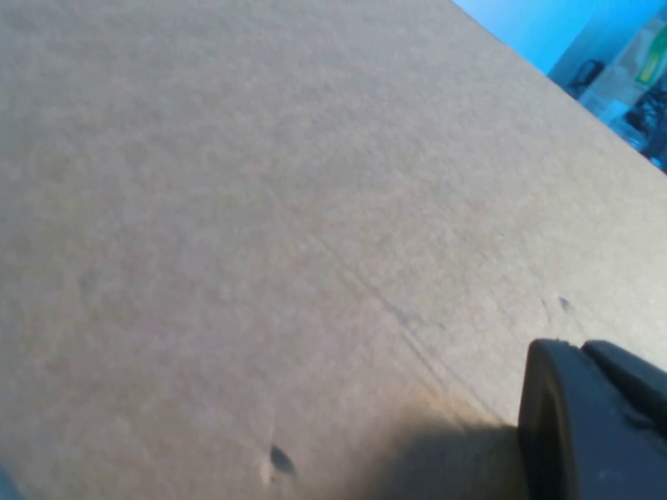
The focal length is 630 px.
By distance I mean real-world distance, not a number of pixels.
The vector from point (539, 217) to point (112, 107) has a length of 13.7 cm.
Seen from the camera, point (112, 107) lies at a depth of 14.6 cm.
Seen from the camera, point (258, 135) lies at a depth of 16.6 cm.
Point (170, 20) sits 18.4 cm from the camera.
In terms of distance to the camera, between point (305, 271) and point (274, 22) the larger belongs to point (274, 22).
The distance of point (337, 458) from point (305, 271) is about 4.4 cm.
The distance between the lens and point (337, 458) is 11.1 cm.
